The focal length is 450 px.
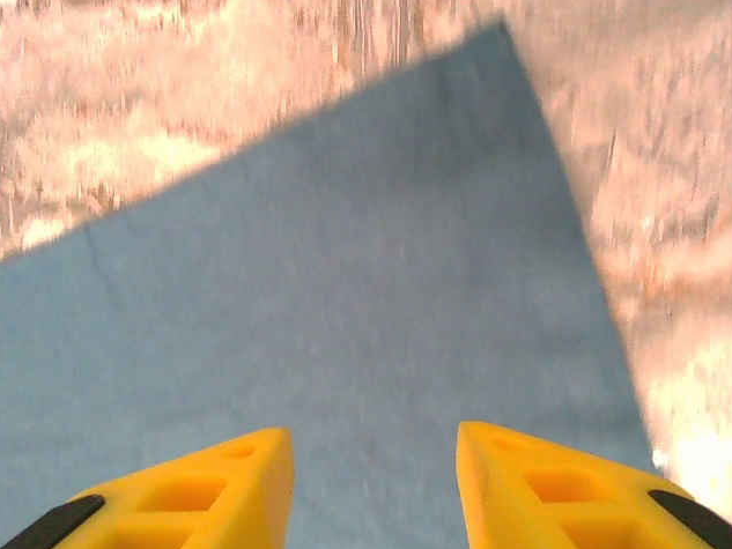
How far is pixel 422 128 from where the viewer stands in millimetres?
150

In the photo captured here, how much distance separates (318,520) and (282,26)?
0.197 metres

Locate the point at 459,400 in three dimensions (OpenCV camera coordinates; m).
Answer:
(0.034, 0.045, 0.161)

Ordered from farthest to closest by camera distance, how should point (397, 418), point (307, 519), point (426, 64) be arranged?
point (307, 519) → point (397, 418) → point (426, 64)

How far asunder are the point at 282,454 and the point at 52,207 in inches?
7.73

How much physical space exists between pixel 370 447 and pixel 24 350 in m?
0.195

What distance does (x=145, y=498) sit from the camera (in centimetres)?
6.5

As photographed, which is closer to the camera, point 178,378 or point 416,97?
point 416,97

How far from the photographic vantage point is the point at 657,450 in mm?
141

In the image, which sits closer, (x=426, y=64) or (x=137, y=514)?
(x=137, y=514)

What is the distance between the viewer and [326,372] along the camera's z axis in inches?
7.00

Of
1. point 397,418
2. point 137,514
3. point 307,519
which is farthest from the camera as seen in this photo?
point 307,519

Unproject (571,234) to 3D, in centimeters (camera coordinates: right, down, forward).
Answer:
(6.4, -1.3, 13.9)

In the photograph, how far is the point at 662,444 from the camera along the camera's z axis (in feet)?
0.461

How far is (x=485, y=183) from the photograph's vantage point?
0.146m

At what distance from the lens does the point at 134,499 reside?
0.064 meters

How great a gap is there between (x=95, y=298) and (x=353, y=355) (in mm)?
133

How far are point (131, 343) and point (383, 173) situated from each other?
145 millimetres

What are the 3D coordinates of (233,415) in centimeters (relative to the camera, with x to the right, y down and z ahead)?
(-5.8, 6.2, 19.8)

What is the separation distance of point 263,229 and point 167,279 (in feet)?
0.180

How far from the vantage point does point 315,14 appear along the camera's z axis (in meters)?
0.156

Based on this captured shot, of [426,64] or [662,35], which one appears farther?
[426,64]

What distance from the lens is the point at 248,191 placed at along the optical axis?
0.579ft
